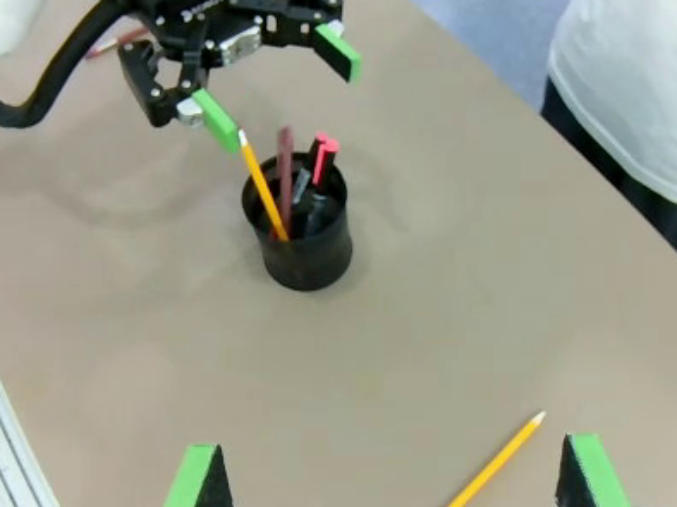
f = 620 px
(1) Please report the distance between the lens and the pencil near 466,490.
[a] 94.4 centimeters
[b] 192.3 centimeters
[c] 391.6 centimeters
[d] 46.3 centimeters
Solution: [d] 46.3 centimeters
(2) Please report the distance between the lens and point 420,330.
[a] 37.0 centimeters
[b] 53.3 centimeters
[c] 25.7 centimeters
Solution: [b] 53.3 centimeters
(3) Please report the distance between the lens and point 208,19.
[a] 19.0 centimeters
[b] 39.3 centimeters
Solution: [b] 39.3 centimeters
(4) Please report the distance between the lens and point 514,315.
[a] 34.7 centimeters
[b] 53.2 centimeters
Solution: [b] 53.2 centimeters
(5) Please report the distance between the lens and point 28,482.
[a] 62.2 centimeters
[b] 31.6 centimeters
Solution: [a] 62.2 centimeters
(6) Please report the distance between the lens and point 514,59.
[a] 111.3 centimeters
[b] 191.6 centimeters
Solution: [b] 191.6 centimeters
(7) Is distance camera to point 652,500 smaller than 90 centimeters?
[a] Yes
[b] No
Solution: [a] Yes
